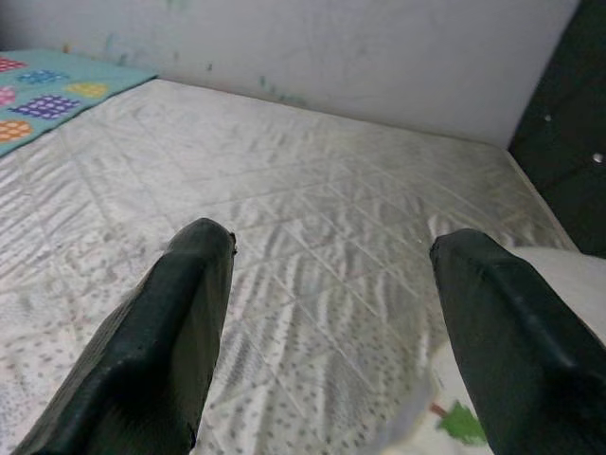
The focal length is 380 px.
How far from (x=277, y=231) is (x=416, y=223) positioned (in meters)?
0.32

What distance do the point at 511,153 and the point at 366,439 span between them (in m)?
1.12

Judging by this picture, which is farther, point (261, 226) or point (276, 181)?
point (276, 181)

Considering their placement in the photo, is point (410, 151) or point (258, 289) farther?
point (410, 151)

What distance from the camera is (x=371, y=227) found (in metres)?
0.81

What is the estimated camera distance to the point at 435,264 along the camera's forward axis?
107 millimetres

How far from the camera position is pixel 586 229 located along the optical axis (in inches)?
33.69

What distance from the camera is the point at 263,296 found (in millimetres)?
608

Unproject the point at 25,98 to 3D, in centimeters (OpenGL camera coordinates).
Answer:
(-75.8, 33.6, -104.0)

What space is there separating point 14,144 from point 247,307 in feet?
2.27

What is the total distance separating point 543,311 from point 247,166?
2.963 ft

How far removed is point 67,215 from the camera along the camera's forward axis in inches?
27.24

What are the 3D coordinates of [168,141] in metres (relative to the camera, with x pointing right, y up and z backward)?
(-0.349, 0.205, -0.977)

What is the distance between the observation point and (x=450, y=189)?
101.1cm

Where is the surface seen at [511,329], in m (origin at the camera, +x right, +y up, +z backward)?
(0.036, -0.018, -0.067)

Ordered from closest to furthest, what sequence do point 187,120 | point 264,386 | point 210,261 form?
point 210,261, point 264,386, point 187,120

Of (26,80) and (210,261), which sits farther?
(26,80)

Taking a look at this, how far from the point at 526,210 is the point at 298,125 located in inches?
26.64

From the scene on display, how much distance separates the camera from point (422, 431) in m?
0.36

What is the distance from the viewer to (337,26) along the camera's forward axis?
1.20m

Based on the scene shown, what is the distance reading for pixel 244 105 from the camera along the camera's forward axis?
1.26m

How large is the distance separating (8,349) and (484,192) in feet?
3.38

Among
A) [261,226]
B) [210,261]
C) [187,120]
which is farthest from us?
[187,120]
